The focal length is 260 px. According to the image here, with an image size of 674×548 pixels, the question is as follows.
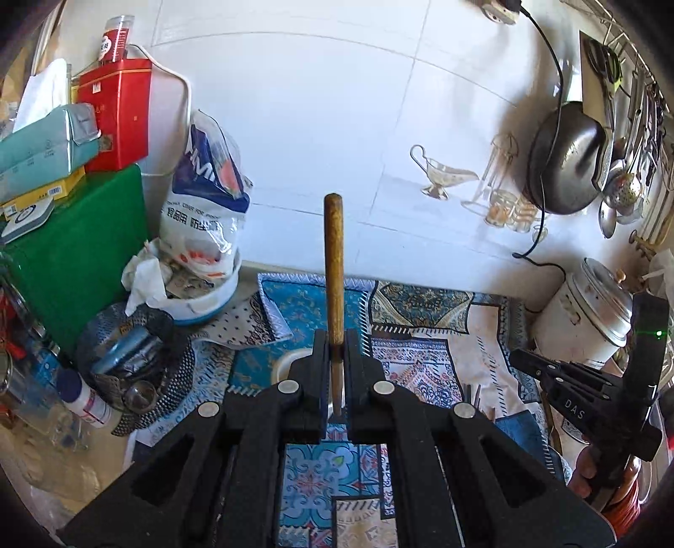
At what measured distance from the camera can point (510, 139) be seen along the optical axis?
0.33 m

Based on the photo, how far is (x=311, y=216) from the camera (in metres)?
0.44

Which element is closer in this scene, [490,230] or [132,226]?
[132,226]

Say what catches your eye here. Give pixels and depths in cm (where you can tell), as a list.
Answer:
- red tin [116,118]
- wooden-handled utensil [333,261]: 9.2 cm
- printed plastic bag [211,190]: 29.0 cm
- teal tissue box [42,148]
- green board [80,249]
- dark wok [565,160]

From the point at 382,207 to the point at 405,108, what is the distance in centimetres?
17.2

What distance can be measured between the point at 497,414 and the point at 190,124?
73.5cm

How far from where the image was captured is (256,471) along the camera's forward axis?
4.5 centimetres

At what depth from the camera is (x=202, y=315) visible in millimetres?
355

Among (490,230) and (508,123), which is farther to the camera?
(490,230)

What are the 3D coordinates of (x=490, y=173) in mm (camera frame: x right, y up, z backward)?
(266, 170, -372)

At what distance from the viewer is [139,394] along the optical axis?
9.54 inches

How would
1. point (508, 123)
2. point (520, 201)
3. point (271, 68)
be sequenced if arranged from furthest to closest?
point (520, 201)
point (508, 123)
point (271, 68)

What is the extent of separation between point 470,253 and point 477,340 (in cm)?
20.4

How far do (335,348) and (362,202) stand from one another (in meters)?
0.35

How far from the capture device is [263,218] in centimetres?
44.1

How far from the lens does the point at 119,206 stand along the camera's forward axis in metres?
0.29

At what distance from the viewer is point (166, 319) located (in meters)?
0.31

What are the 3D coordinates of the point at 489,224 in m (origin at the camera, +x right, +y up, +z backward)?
(0.295, 0.091, -0.435)
